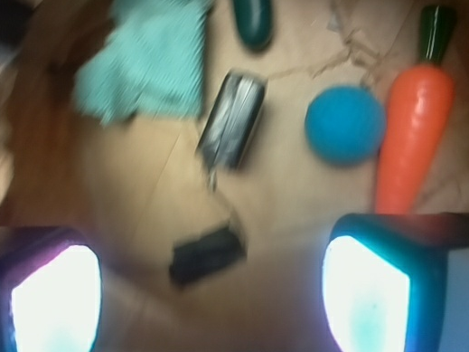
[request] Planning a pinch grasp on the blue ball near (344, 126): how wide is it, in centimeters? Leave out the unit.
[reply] 3.7
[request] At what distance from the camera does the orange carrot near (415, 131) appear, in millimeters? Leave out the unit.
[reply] 137
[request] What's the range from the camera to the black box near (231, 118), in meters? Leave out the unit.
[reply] 0.152
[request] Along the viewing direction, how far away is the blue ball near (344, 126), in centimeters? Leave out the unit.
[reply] 13.8
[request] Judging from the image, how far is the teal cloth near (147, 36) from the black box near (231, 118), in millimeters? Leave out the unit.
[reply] 69
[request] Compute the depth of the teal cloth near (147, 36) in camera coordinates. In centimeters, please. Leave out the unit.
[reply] 17.0
